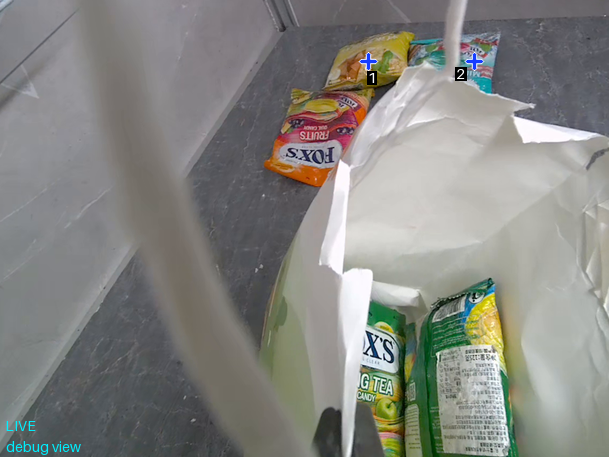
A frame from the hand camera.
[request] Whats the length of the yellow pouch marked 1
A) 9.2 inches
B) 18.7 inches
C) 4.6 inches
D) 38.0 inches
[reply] C
